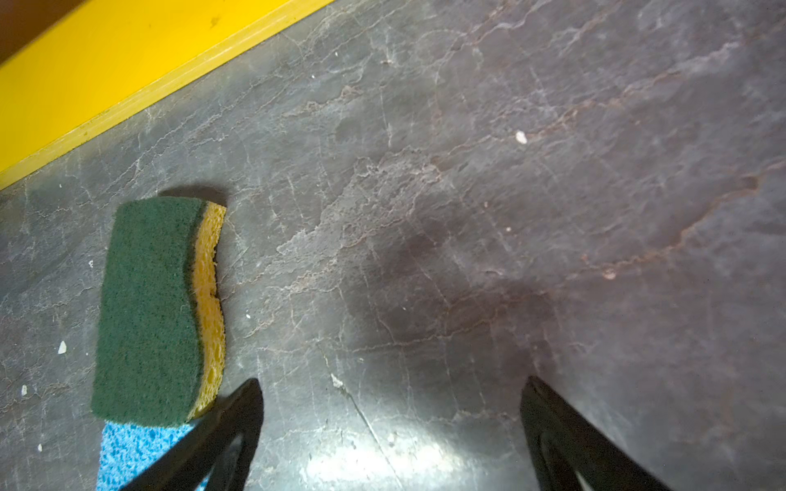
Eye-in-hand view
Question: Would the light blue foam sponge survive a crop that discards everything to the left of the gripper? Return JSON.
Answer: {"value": "no"}

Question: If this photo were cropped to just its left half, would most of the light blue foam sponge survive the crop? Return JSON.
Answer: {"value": "yes"}

